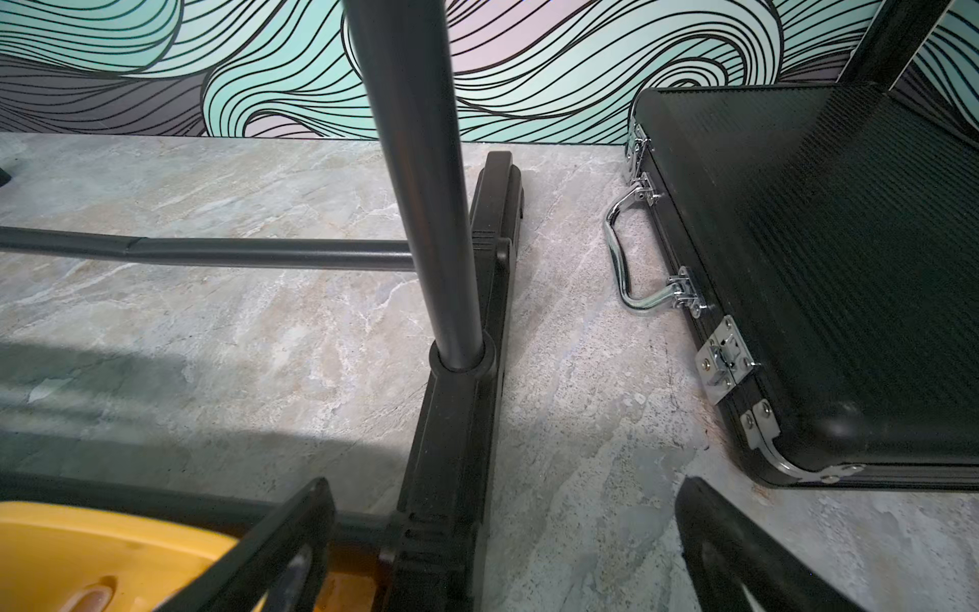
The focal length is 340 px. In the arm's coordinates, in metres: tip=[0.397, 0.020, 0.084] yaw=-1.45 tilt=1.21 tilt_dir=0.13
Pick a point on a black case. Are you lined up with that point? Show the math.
Black case: pixel (814, 211)
Spot straight below the gripper: (500, 557)
Error right in the image ≈ 0.182 m
Error up in the image ≈ 0.148 m
Image right, in the arm's axes = (cos(yaw), sin(yaw)) = (cos(-1.45), sin(-1.45)) = (0.121, -0.993)
Image up, in the arm's axes = (-sin(yaw), cos(yaw)) = (0.993, 0.121)
Move = error right · image right + error up · image up = 0.182 · (0.121, -0.993) + 0.148 · (0.993, 0.121) = (0.169, -0.163) m
Goal = tip + move = (0.397, 0.020) + (0.169, -0.163) = (0.566, -0.143) m
Distance to move = √(0.169² + (-0.163)²) = 0.235 m
Lined up (within 0.02 m)? 0.235 ≥ 0.02, so no
